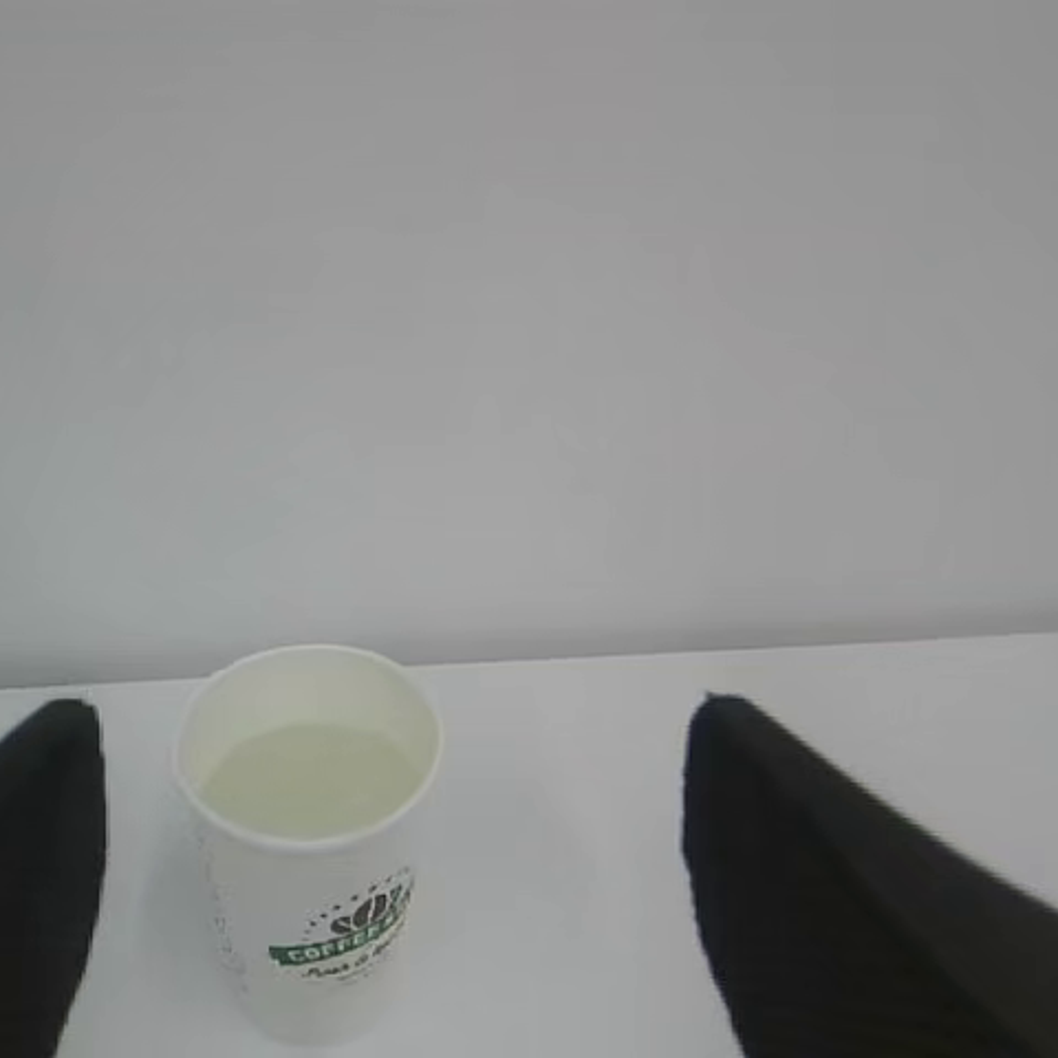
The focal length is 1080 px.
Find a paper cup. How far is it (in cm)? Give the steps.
Location: (309, 913)
Edges: (196, 821), (415, 863)
Apparent span = sqrt((415 - 196)^2 + (863 - 821)^2) = 223 px
Physical span: about 6.9 cm
Depth = focal length * physical span / apparent span = 1080 * 6.9 / 223 = 33.4 cm
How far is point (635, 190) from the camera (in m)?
0.444
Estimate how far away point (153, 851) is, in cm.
44.9
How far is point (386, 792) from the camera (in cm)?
34.9
